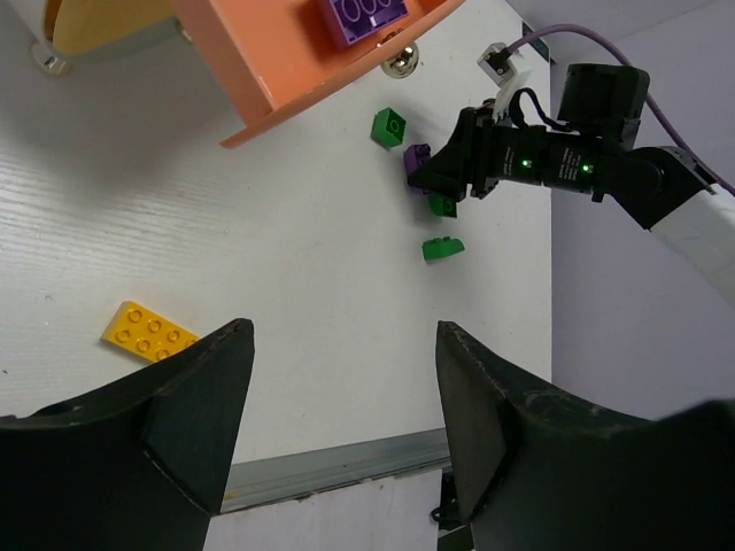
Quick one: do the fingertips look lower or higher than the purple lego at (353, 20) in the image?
In the image, the fingertips appear lower than the purple lego at (353, 20).
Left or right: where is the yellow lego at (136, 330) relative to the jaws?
For the yellow lego at (136, 330), it's left.
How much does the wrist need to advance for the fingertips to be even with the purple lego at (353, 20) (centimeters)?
18.5 centimeters along the approach axis.
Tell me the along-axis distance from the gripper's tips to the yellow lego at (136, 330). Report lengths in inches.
It's 3.7 inches.
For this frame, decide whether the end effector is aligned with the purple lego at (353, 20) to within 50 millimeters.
Yep.
